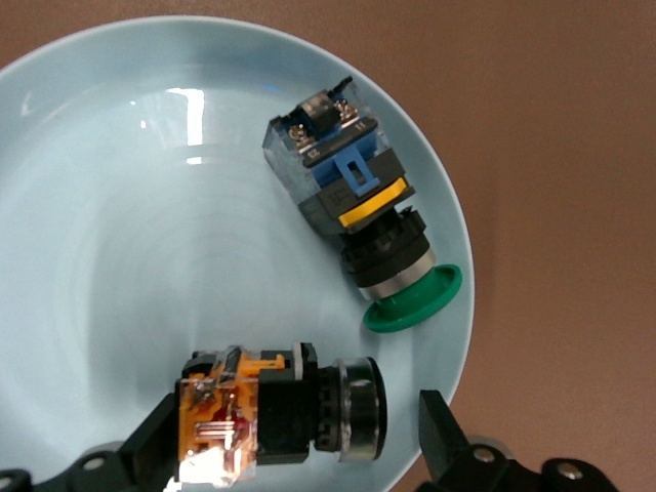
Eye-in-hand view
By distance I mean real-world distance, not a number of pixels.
Find the distance between point (176, 367) and point (496, 141). Say it as you would aloud.
Answer: one hundred fifty-eight millimetres
For this image, determine the depth of point (453, 412). Say it as you would aloud.
Answer: one hundred seventy-one millimetres
Is point (599, 439) further away from the camera than point (229, 163)? Return a boolean.
Answer: true
Find the depth of point (613, 119). Say it as you would aloud.
Answer: one hundred eighty-one millimetres
So which is further, point (176, 367) or point (496, 141)?
Answer: point (496, 141)
